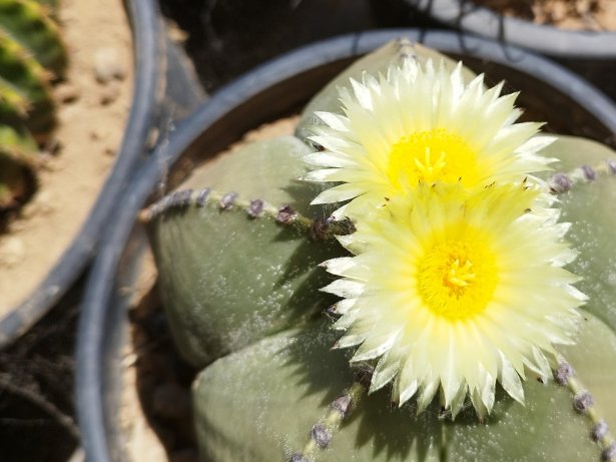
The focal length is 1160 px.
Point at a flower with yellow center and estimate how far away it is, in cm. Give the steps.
Position in the image: (458, 293)
Endpoints: (336, 327), (574, 255)
Size in the image = √((574 − 336)² + (327 − 255)²) = 249 px
Actual size ≈ 4.9 cm
Distance from the camera = focal length × actual size / size in the image = 1160 × 4.9 / 249 = 22.8 cm
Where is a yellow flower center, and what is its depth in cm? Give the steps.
Position in the image: (458, 274)
Endpoints: (446, 318), (471, 227)
Size in the image = √((471 − 446)² + (318 − 227)²) = 94 px
Actual size ≈ 1.8 cm
Distance from the camera = focal length × actual size / size in the image = 1160 × 1.8 / 94 = 22.2 cm
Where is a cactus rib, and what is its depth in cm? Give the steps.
Position in the image: (249, 210)
Endpoints: (145, 208), (352, 226)
Size in the image = √((352 − 145)² + (226 − 208)²) = 208 px
Actual size ≈ 4.6 cm
Distance from the camera = focal length × actual size / size in the image = 1160 × 4.6 / 208 = 25.7 cm
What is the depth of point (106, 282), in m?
0.305
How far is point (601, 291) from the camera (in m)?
0.267
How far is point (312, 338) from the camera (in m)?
0.255
